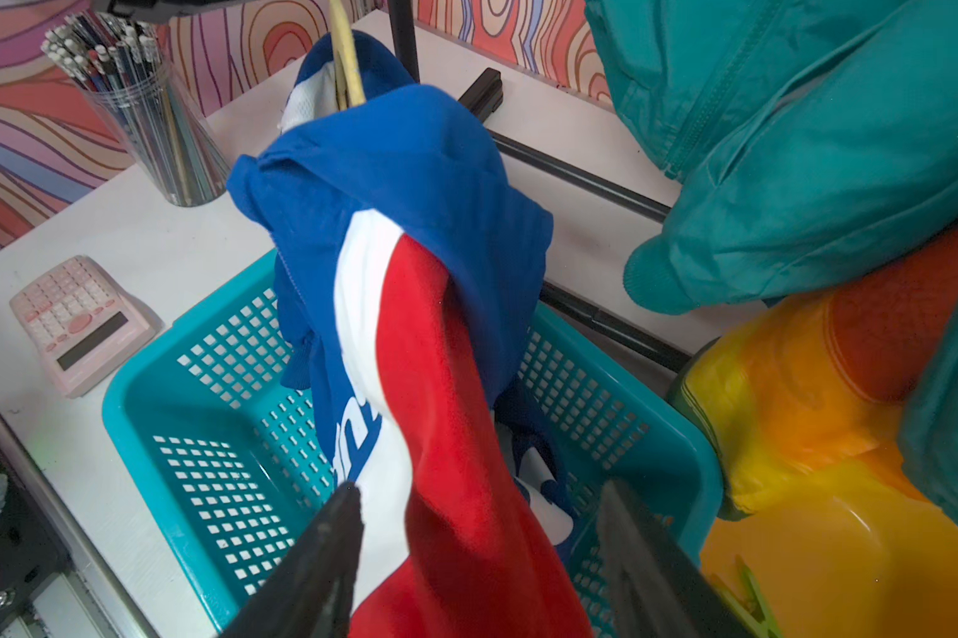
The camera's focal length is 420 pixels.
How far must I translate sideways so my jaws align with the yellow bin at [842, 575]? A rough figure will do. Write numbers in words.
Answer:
right: twenty-eight centimetres
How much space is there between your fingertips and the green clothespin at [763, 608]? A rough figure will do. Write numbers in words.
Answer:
thirty-five centimetres
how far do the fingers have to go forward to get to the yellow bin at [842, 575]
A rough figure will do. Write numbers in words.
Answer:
thirteen centimetres
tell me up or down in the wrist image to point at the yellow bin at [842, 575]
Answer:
down
